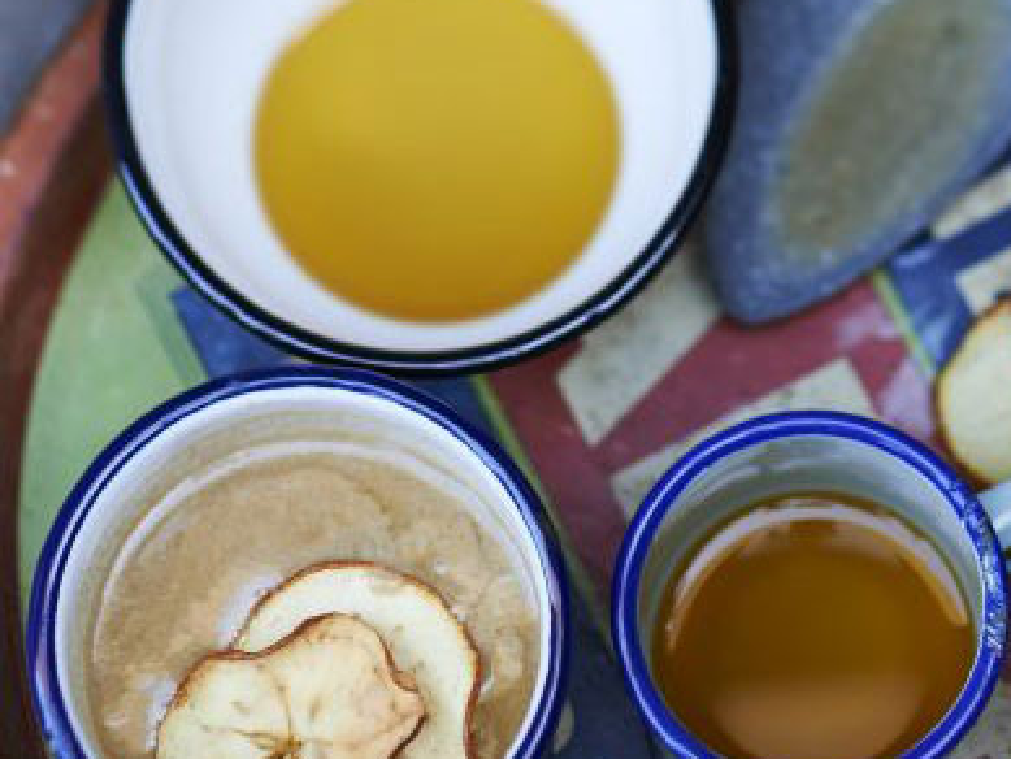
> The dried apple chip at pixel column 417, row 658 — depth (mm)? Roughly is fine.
558
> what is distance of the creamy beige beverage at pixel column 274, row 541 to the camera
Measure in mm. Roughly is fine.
568
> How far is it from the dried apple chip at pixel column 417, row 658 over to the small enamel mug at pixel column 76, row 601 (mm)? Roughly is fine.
64
